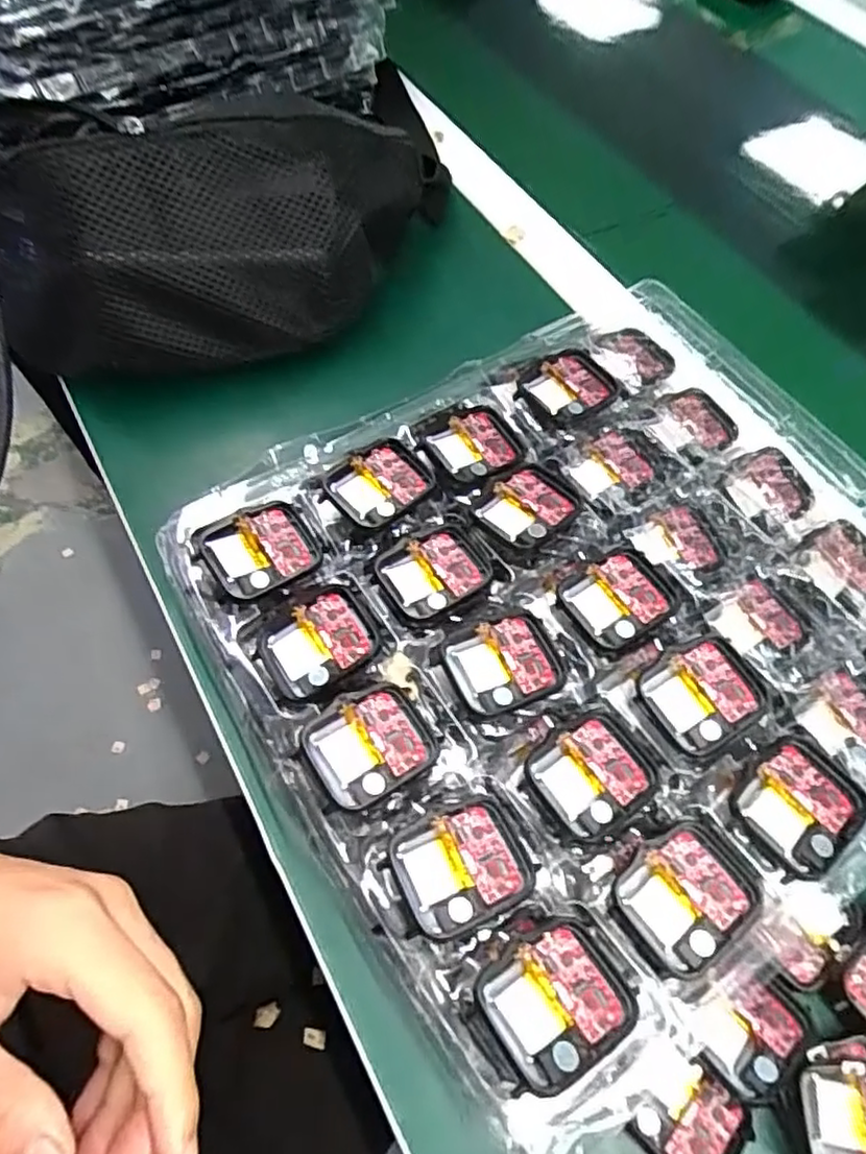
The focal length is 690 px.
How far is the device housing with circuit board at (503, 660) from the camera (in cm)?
26.6
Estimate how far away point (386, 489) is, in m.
0.298
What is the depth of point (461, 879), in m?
0.229
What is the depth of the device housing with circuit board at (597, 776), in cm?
25.1
